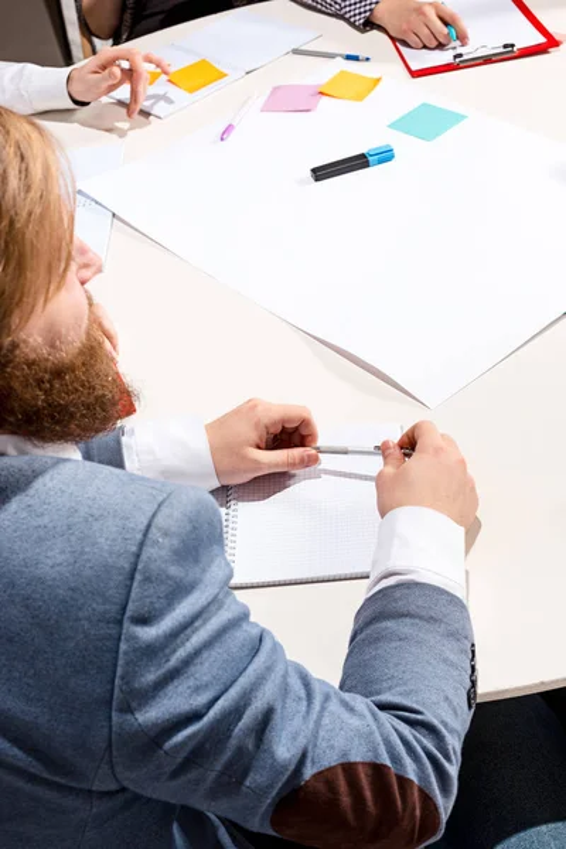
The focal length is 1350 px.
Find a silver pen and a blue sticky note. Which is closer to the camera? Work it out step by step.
Silver pen: at (355, 450), depth ≈ 136.2 cm
Blue sticky note: at (428, 122), depth ≈ 183.1 cm
Depths: 136.2 < 183.1
Closer to the camera: silver pen
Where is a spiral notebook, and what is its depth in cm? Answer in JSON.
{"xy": [307, 517], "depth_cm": 131.0}
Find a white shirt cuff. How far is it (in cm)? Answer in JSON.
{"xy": [419, 551], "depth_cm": 120.9}
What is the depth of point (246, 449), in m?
1.342
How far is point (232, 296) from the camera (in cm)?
158.6
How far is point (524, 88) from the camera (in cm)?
190.3
